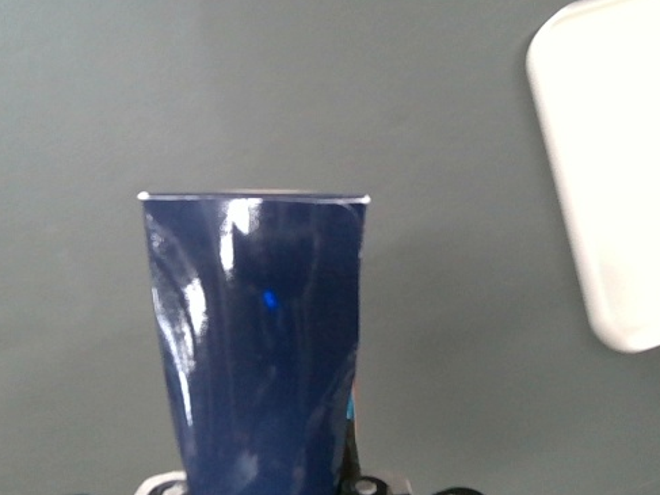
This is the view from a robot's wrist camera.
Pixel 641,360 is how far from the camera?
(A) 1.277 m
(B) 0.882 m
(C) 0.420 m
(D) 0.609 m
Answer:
C
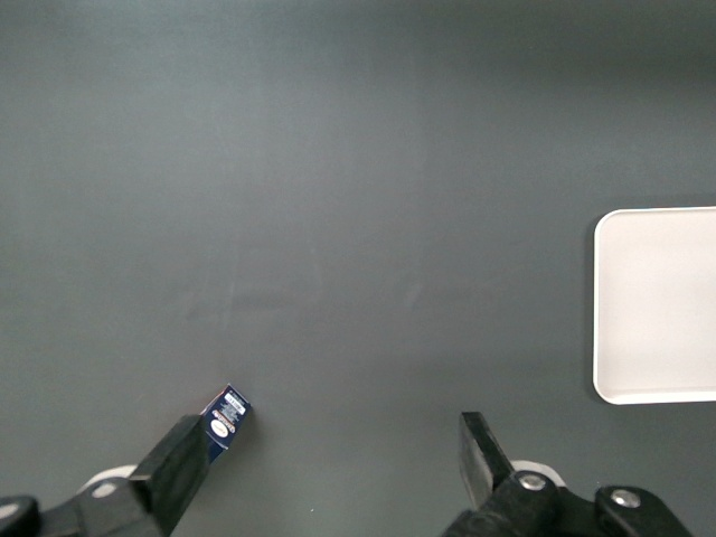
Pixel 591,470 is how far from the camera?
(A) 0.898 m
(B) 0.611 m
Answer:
B
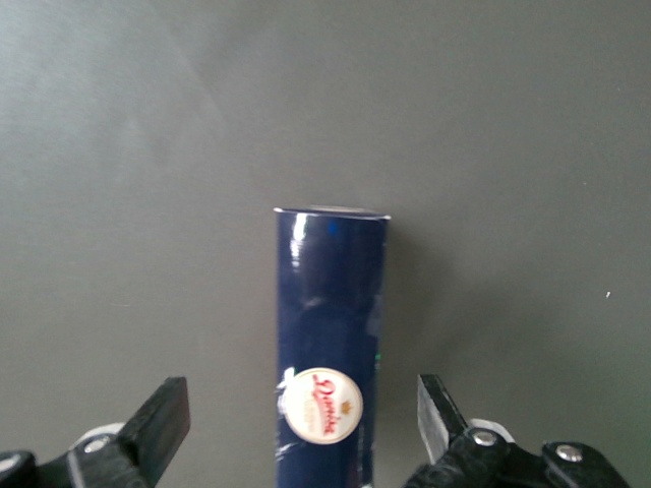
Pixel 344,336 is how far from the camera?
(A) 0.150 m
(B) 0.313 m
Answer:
A
